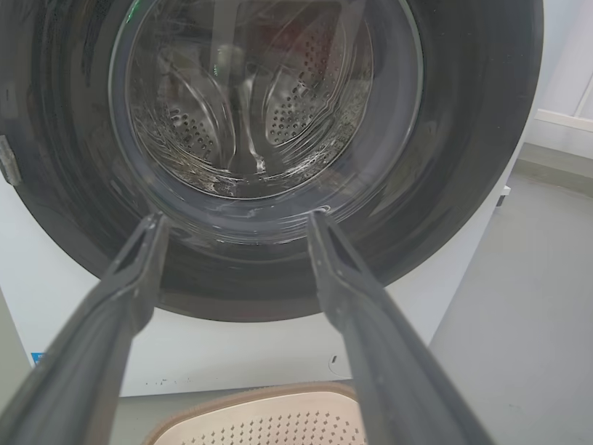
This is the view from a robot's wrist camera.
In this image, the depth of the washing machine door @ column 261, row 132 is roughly 414 mm.
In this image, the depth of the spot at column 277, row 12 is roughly 332 mm.
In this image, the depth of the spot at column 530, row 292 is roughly 953 mm.
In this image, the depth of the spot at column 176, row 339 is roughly 485 mm.
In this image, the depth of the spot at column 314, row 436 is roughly 505 mm.
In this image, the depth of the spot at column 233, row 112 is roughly 391 mm.
